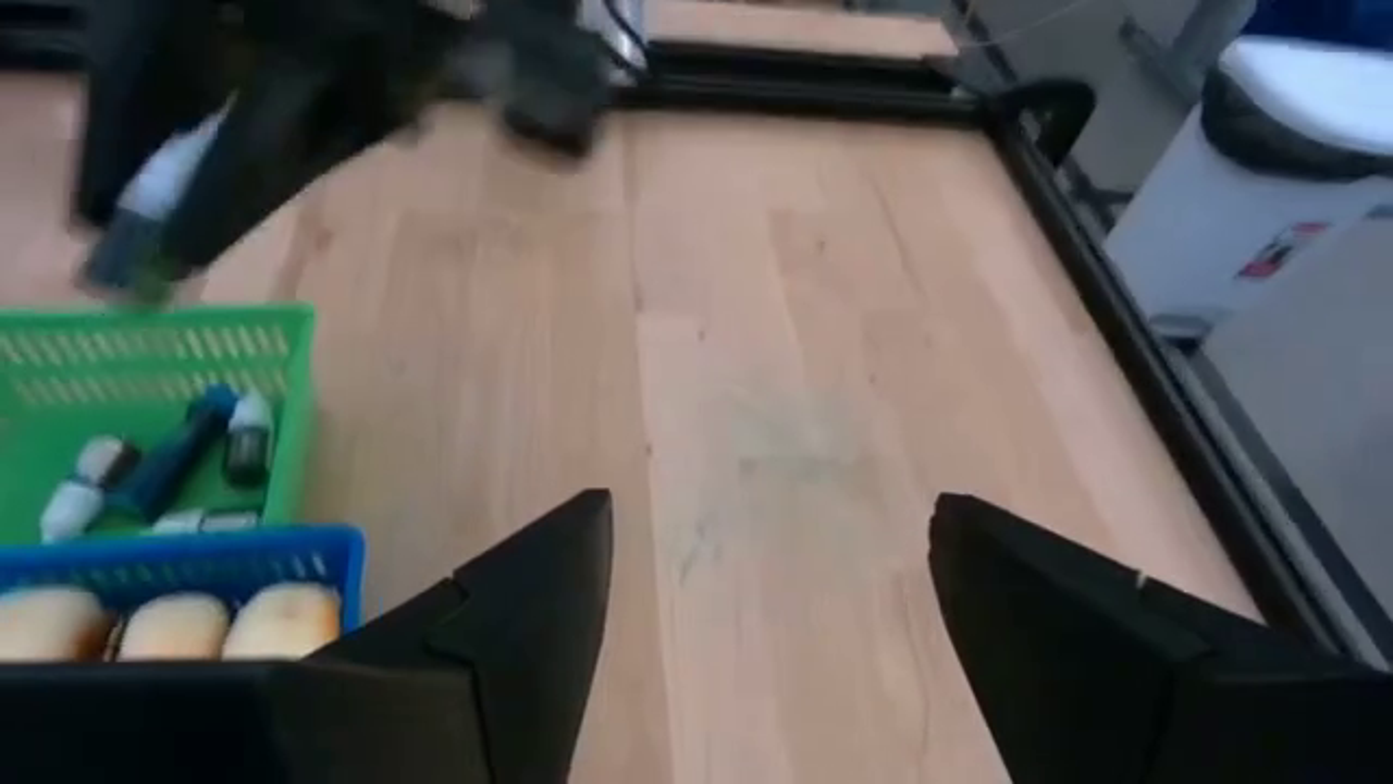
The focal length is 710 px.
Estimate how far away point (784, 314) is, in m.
0.42
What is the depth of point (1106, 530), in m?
0.36
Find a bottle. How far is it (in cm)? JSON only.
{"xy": [249, 425], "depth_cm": 31.5}
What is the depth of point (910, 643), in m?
0.31
